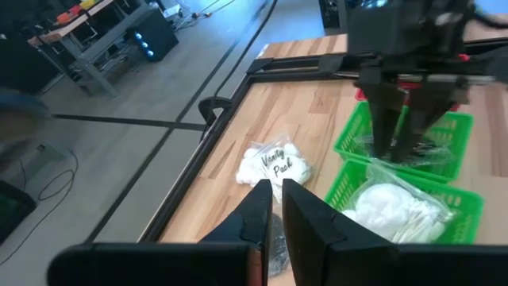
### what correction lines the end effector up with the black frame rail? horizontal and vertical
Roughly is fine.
Right: 7 cm and up: 4 cm

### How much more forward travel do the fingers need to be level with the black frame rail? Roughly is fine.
18 cm

